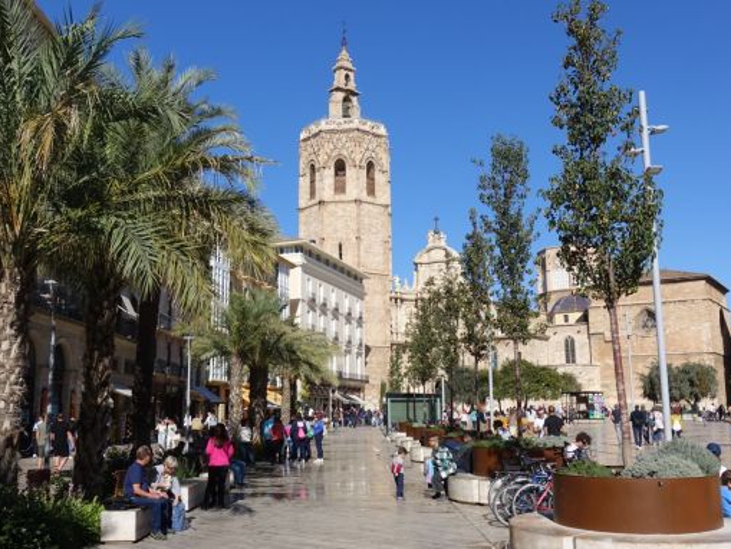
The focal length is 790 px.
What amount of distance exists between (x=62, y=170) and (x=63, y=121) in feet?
5.73

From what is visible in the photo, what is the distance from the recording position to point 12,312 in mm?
9306

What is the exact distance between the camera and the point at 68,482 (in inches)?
514

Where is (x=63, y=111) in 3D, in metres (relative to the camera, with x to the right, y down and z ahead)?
(-3.58, -1.93, 9.19)

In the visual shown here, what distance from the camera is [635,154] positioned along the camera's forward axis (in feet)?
46.1

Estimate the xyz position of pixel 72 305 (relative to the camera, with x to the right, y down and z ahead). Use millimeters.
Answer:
(-11275, 1190, 29812)

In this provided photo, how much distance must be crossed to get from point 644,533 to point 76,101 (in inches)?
314

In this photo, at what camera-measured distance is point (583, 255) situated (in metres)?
13.9

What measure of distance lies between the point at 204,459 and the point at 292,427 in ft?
28.4

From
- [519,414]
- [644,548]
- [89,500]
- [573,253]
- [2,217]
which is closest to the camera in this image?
[644,548]

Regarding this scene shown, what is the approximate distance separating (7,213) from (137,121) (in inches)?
120

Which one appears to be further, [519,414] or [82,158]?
[519,414]

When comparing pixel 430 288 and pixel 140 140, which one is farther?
pixel 430 288

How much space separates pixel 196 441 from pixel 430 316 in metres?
19.8

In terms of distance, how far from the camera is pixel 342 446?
124 ft

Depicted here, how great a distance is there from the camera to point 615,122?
1393 centimetres

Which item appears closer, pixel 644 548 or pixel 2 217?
pixel 644 548

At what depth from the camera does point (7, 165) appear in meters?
9.49

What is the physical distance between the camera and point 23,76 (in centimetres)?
984

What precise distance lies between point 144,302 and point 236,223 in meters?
3.85

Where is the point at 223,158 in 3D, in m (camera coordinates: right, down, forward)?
(-2.41, -1.96, 13.24)

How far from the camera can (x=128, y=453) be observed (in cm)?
1606

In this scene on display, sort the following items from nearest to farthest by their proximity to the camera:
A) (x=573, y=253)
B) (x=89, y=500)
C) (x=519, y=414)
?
(x=89, y=500), (x=573, y=253), (x=519, y=414)
